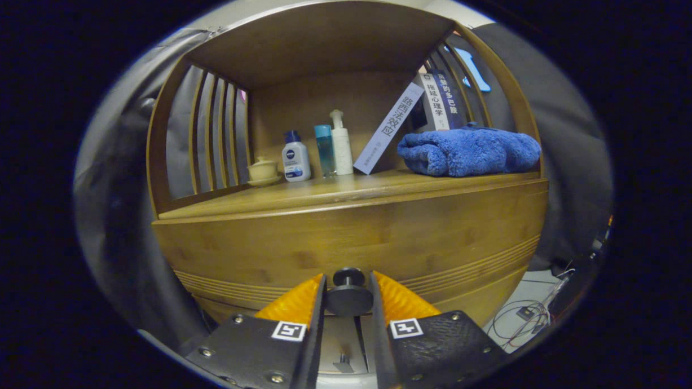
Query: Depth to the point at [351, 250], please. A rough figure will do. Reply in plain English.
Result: The point at [351, 250] lies at roughly 15 cm from the camera.
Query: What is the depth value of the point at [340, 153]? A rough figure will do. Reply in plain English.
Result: The distance between the lens and the point at [340, 153] is 43 cm.
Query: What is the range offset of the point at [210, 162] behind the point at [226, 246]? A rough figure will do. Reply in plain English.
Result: Along the optical axis, the point at [210, 162] is offset behind the point at [226, 246] by 15 cm.
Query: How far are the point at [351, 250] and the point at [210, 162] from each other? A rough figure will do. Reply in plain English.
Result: The distance separating the point at [351, 250] and the point at [210, 162] is roughly 34 cm.
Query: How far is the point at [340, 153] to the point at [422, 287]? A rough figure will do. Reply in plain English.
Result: Going straight from the point at [340, 153] to the point at [422, 287] covers 37 cm.
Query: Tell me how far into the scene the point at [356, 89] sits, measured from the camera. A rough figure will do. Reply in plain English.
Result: By my estimate, the point at [356, 89] is 46 cm from the camera.
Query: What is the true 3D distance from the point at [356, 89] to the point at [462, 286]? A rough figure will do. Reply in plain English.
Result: Taking depth into account, the point at [356, 89] and the point at [462, 286] are 57 cm apart.
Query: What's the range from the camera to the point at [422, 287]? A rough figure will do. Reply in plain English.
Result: By my estimate, the point at [422, 287] is 15 cm from the camera.
